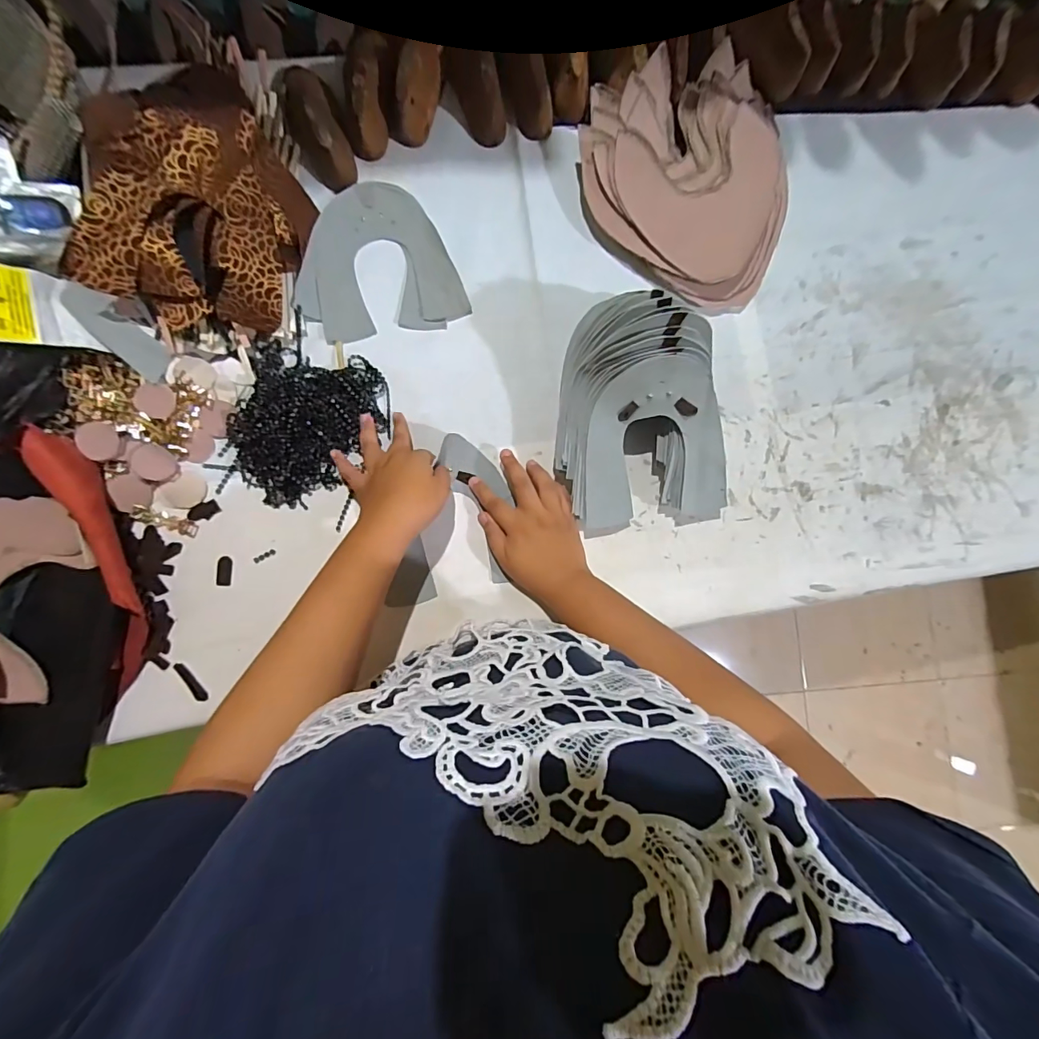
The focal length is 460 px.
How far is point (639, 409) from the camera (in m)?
0.378
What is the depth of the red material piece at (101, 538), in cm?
40.7
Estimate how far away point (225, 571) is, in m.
0.442
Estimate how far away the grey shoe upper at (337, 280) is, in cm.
48.7
